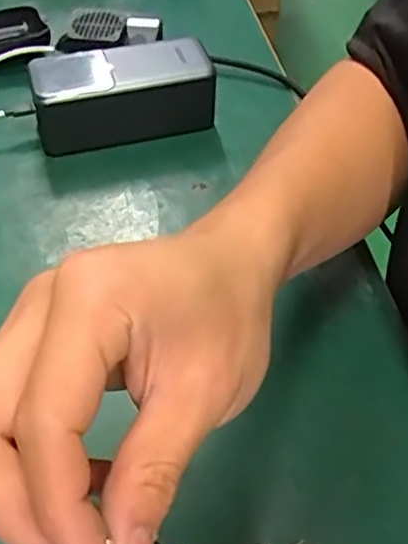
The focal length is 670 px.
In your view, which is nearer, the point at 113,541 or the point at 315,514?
the point at 113,541

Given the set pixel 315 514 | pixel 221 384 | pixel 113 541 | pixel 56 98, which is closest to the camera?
pixel 113 541

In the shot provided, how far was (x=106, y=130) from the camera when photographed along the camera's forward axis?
0.477 metres

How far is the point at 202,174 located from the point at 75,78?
0.111 m

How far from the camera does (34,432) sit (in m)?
0.171

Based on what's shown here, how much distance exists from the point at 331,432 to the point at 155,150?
0.244 metres

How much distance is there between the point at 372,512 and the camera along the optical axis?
331 mm

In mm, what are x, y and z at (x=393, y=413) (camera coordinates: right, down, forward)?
(101, 75, 363)

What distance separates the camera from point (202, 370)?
0.197 metres

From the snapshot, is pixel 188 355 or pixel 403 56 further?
pixel 403 56

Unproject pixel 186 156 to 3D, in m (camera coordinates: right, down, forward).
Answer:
(-0.013, -0.085, 0.487)

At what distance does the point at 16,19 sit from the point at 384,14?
12.94 inches

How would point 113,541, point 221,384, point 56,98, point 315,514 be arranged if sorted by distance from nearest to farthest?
1. point 113,541
2. point 221,384
3. point 315,514
4. point 56,98

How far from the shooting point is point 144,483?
18.4 centimetres

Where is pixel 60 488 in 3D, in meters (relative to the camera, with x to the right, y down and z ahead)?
(-0.036, 0.054, 0.170)

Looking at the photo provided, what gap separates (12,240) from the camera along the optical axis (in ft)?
1.409

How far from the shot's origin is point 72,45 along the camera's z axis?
0.488m

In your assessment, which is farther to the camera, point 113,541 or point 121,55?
point 121,55

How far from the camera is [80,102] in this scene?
454 mm

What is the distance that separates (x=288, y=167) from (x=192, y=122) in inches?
8.60

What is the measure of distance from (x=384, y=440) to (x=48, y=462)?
23.0 cm

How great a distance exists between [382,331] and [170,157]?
7.77 inches

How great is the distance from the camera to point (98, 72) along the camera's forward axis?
0.459m
